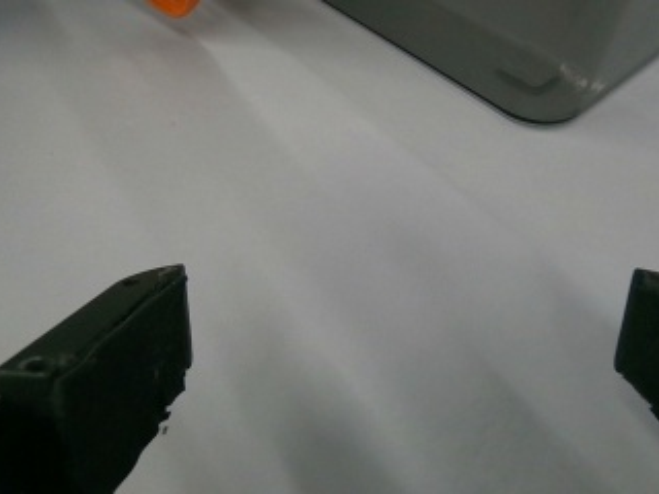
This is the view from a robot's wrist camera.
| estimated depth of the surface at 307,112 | 0.186m |
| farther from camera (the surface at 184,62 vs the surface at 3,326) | the surface at 184,62 |
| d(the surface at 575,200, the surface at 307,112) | 0.109m |
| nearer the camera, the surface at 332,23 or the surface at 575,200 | the surface at 575,200 |
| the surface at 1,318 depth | 0.147m |
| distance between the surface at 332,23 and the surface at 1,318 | 0.185m |
